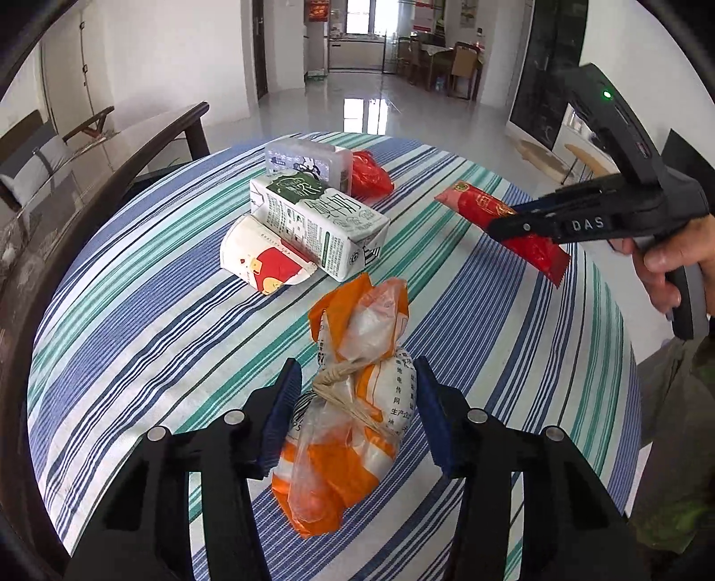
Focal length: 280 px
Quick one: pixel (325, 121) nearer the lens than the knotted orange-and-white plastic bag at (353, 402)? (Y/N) N.
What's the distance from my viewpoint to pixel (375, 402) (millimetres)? 91
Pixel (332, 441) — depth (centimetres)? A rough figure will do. 8
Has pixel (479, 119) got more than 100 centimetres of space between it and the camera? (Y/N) Y.
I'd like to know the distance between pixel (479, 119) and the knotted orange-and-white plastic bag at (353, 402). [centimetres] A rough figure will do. 323
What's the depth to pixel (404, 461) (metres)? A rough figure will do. 0.13
